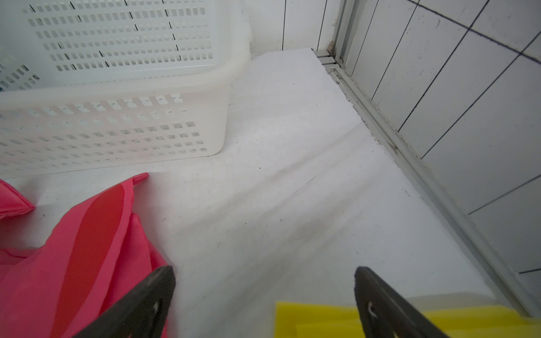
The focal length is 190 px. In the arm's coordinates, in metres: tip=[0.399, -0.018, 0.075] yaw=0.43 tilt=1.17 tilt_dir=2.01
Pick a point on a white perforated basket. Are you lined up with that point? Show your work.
White perforated basket: pixel (117, 128)
Spot straight below the gripper: (265, 298)
Offset right in the picture ≈ -0.128 m
Offset up in the picture ≈ 0.105 m
Picture right, in the arm's axes = (cos(yaw), sin(yaw)) = (cos(0.43), sin(0.43)) = (0.909, 0.417)
Picture up, in the arm's axes = (-sin(yaw), cos(yaw)) = (-0.417, 0.909)
Move = offset right × picture right + offset up × picture up = -0.128 × (0.909, 0.417) + 0.105 × (-0.417, 0.909) = (-0.160, 0.042) m
Goal = tip + move = (0.399, -0.018) + (-0.160, 0.042) = (0.239, 0.024) m
Length of the move = √((-0.160)² + 0.042²) = 0.165 m
Lined up (within 0.02 m)? 0.165 ≥ 0.02, so no
